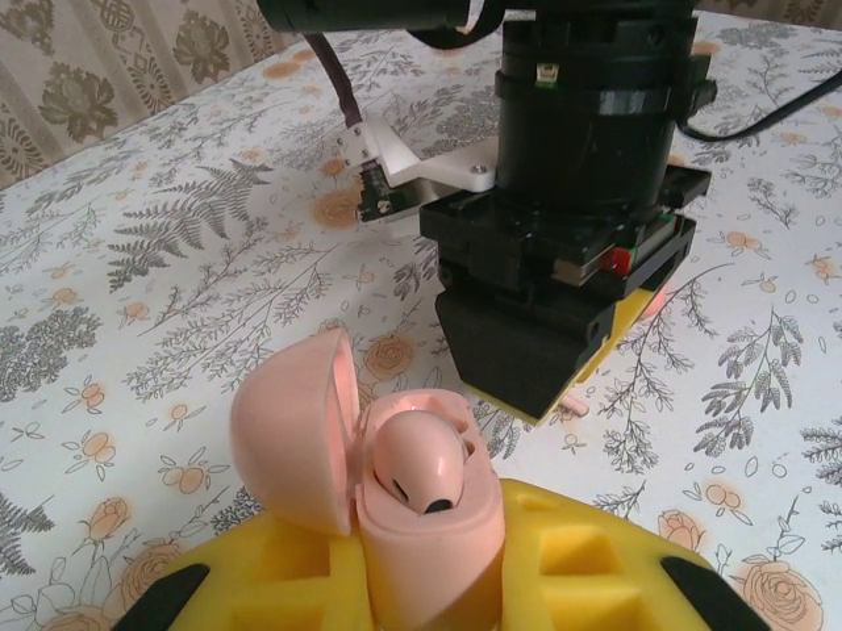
Question: With the camera at the origin and axes x right, y down, z forward, what are the coordinates of the tiny pink earbud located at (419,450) in mm?
Answer: (-1, 18, 67)

